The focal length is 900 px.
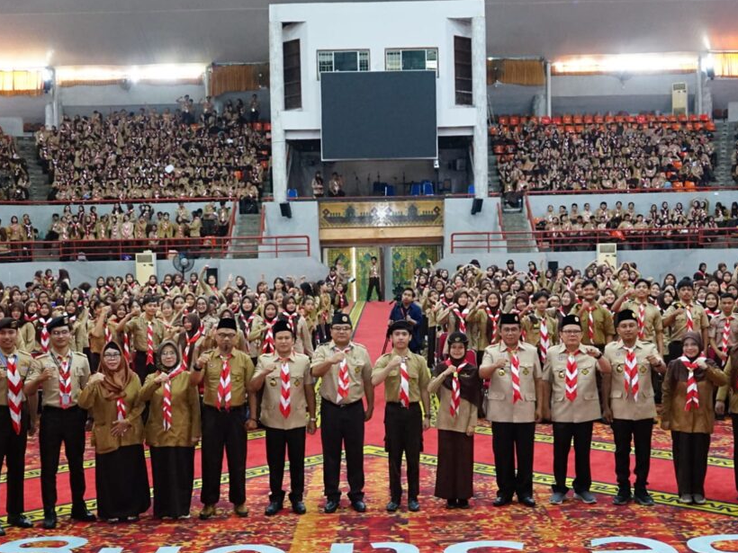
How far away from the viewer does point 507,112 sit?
3834 cm

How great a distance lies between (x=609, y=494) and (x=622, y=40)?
30.7m

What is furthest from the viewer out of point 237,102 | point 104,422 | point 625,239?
point 237,102

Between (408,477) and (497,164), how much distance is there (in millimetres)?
26257

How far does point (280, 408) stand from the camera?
785cm

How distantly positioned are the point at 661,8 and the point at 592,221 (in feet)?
37.9

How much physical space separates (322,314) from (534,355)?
28.0 ft

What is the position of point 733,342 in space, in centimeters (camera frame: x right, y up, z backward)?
(457, -82, -1122)

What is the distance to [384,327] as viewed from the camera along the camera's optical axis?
20095 millimetres

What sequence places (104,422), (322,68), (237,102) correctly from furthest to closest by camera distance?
(237,102)
(322,68)
(104,422)

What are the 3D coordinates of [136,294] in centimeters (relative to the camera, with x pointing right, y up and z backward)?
(-403, -31, -1568)

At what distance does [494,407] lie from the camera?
796cm

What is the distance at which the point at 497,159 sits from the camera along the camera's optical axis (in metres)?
33.3

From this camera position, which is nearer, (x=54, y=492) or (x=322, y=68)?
(x=54, y=492)

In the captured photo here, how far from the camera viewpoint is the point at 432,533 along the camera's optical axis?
724 cm

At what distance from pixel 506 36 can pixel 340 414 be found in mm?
29491

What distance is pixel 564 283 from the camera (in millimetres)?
16529

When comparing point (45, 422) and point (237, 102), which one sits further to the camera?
point (237, 102)

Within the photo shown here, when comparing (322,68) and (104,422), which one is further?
(322,68)

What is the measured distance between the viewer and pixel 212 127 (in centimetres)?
3424

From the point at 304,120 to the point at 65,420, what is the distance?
2327 cm

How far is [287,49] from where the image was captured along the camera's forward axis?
1201 inches

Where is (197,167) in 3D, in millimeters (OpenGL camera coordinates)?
(-6009, 3817, -31739)
